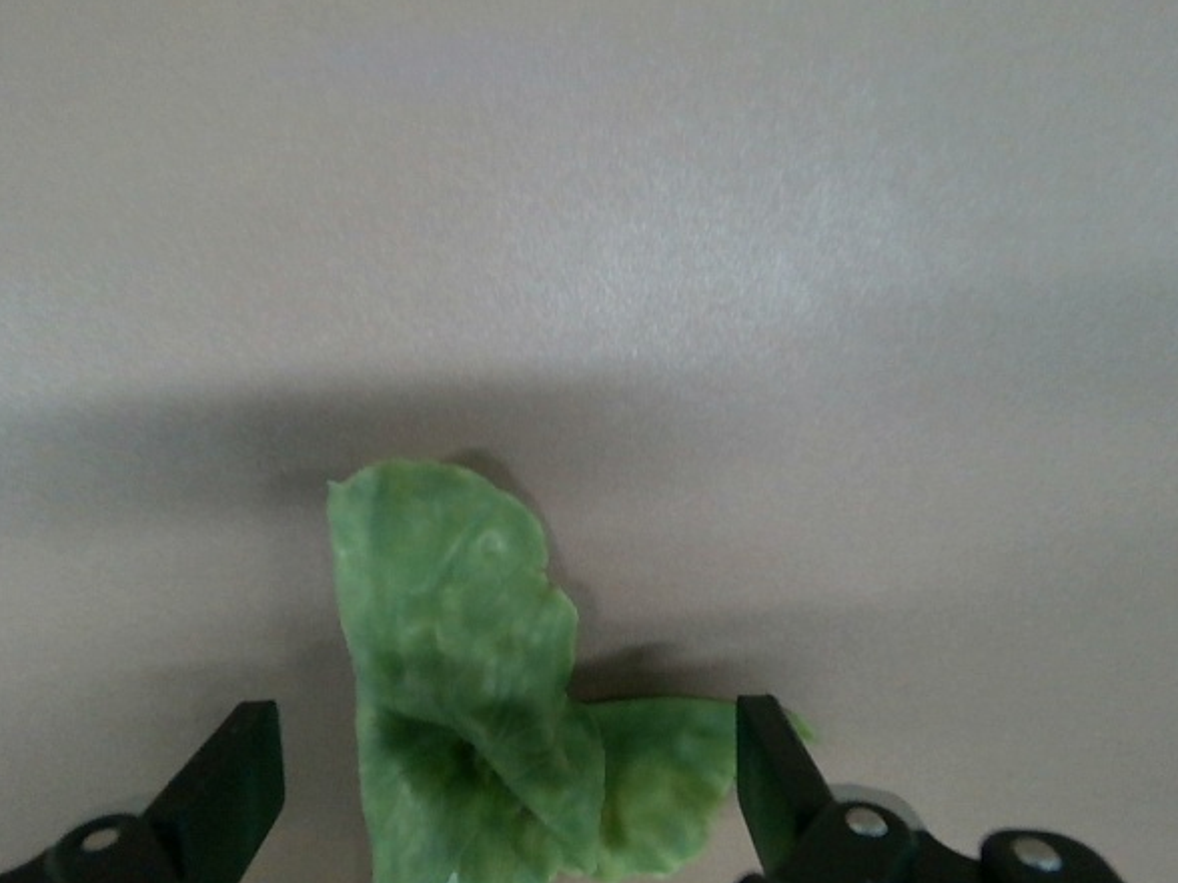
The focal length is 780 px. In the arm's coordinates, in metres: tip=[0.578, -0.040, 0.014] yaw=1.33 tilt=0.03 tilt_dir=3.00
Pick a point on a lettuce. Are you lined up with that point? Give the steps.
Lettuce: at (479, 723)
Going straight down, the gripper lands at: (511, 701)
Offset right in the image ≈ -0.007 m
Offset up in the image ≈ -0.005 m
Image right, in the arm's axes = (cos(yaw), sin(yaw)) = (cos(1.33), sin(1.33)) = (0.238, 0.971)
Image up, in the arm's axes = (-sin(yaw), cos(yaw)) = (-0.971, 0.238)
Move = offset right × image right + offset up × image up = -0.007 × (0.238, 0.971) + (-0.005) × (-0.971, 0.238) = (0.003, -0.008) m
New position = tip + move = (0.578, -0.040) + (0.003, -0.008) = (0.581, -0.048) m
Distance to move = √(0.003² + (-0.008)²) = 0.009 m
Lined up (within 0.02 m)? 0.009 < 0.02, so yes
